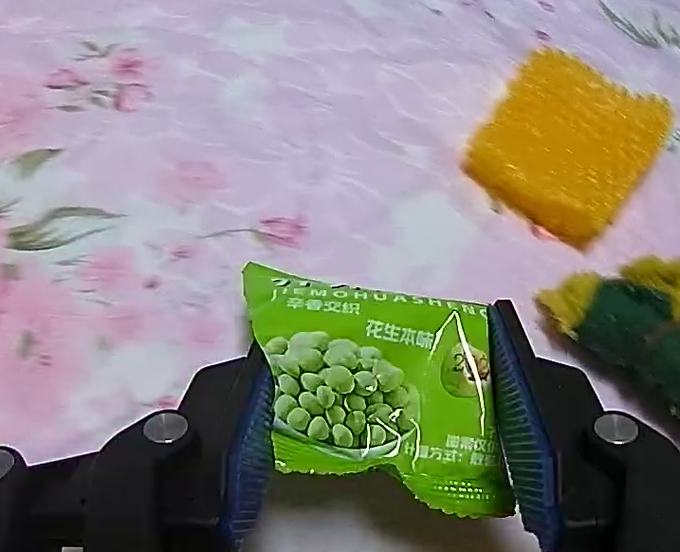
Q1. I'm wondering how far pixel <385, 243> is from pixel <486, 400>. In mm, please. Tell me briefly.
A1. Roughly 78 mm in a straight line.

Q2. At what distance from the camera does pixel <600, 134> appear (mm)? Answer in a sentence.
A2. It's 195 mm away.

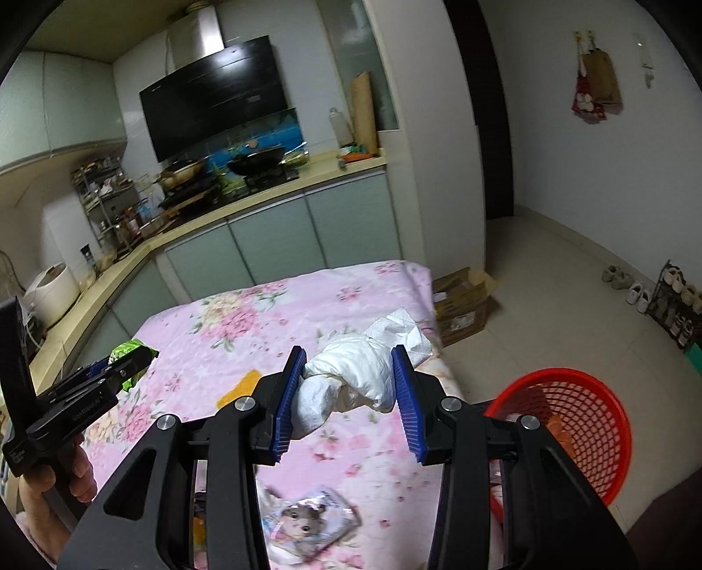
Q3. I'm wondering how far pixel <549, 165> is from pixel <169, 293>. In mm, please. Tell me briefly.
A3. Roughly 2643 mm in a straight line.

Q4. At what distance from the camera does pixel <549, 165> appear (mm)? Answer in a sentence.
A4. It's 1472 mm away.

